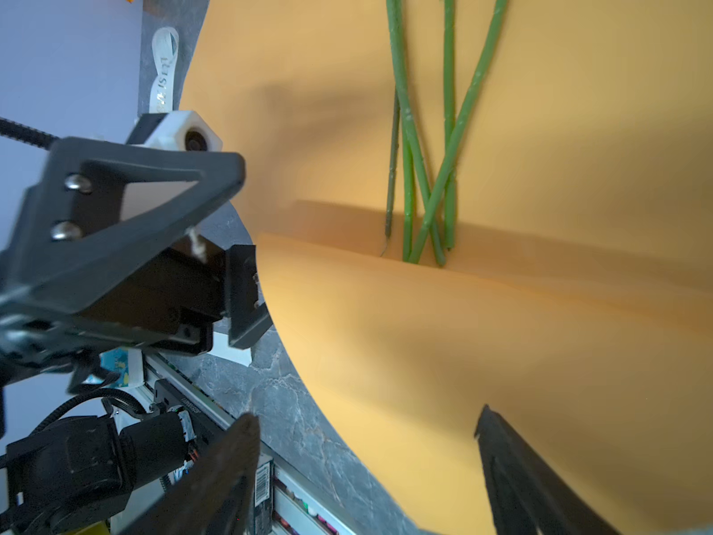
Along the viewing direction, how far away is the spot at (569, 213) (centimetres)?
14.0 cm
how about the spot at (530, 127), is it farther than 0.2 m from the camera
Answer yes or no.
no
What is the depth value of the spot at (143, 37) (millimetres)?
506 mm
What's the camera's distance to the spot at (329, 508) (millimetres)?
245 mm
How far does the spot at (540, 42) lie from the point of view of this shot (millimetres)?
145 mm
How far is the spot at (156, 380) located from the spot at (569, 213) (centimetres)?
54.6 cm
